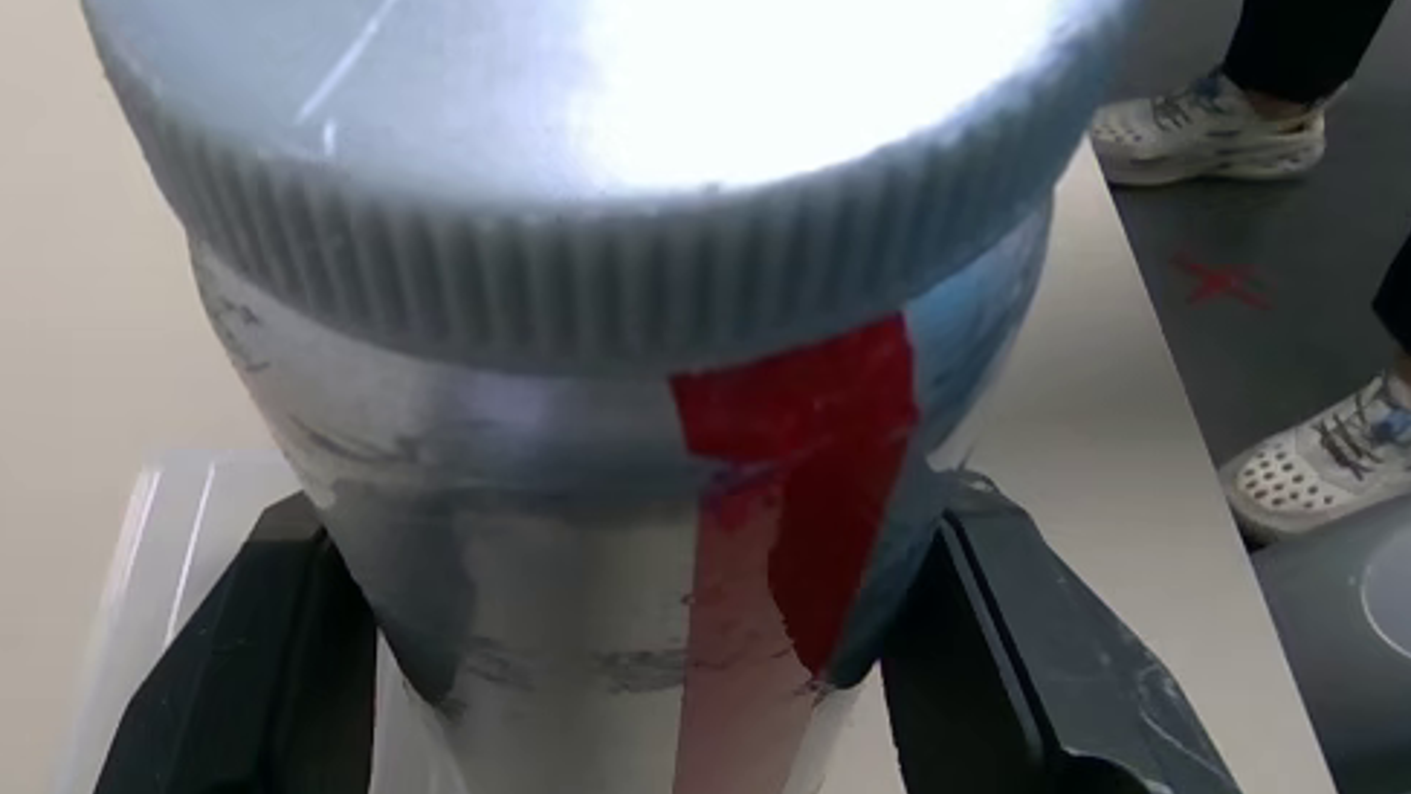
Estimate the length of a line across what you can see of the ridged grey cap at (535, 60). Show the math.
Real size ≈ 5.3 cm
Edge pixels: (102, 60), (1108, 60)
Size in the image = 1108 - 102 = 1006 px
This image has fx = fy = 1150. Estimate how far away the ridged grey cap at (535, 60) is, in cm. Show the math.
Distance = focal length * real size / size in the image = 1150 * 5.3 / 1006 = 6.1 cm
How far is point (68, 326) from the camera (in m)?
0.345
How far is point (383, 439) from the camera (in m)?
0.072
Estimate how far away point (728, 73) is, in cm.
5.6
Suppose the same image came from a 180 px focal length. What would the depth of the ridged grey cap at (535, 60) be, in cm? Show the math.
Distance = focal length * real size / size in the image = 180 * 5.3 / 1006 = 0.9 cm
